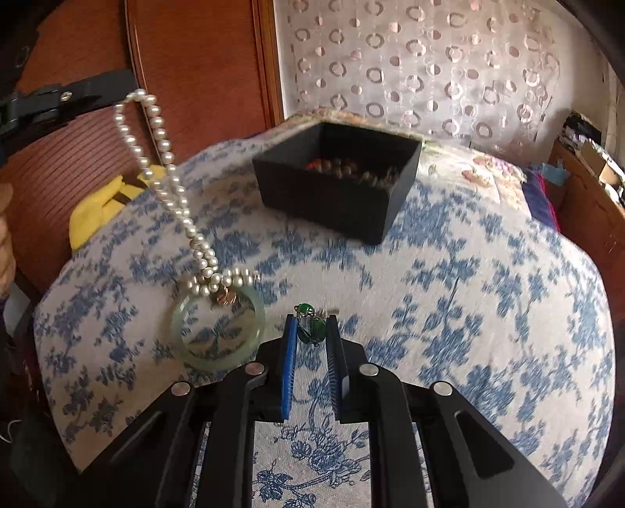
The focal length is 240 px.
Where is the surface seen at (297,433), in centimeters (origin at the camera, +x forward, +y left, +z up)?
(10.9, 0.8, -9.4)

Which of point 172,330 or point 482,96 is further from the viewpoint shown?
point 482,96

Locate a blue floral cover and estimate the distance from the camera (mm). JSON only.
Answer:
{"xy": [469, 313], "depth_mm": 147}

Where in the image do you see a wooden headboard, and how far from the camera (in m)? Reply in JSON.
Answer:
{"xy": [195, 78], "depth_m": 0.692}

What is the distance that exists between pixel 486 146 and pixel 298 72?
1.759 meters

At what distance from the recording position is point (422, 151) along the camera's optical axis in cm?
96.1

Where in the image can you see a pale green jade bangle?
(219, 336)

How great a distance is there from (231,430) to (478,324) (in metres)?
0.168

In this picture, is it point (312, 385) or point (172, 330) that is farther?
point (172, 330)

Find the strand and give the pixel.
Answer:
(172, 184)

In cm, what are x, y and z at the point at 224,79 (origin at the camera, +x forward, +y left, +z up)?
(82.1, 40.4, 85.3)

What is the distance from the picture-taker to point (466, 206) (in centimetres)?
22.6

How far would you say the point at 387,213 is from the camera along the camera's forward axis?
16.7 cm

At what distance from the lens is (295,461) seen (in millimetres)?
98

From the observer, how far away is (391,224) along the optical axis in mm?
202

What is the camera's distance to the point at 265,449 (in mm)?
103

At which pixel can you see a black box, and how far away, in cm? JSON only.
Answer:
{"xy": [340, 184], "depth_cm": 16.8}

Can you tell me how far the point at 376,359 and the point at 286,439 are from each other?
0.072m

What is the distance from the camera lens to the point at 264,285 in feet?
0.581

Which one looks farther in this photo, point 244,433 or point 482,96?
point 482,96

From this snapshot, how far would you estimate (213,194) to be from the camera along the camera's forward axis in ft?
0.881

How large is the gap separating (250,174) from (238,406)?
287 mm
